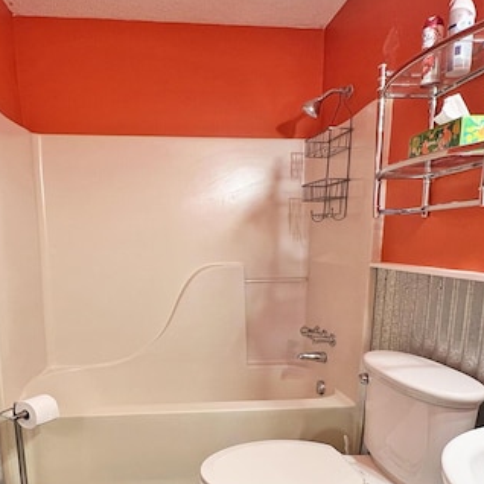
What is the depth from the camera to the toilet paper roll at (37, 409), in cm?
174.8
